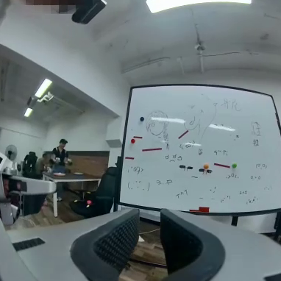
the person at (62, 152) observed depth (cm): 291.7
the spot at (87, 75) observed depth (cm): 171.7
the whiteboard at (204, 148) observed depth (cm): 63.4
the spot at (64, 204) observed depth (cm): 229.8
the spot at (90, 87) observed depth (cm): 177.9
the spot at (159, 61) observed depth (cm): 204.4
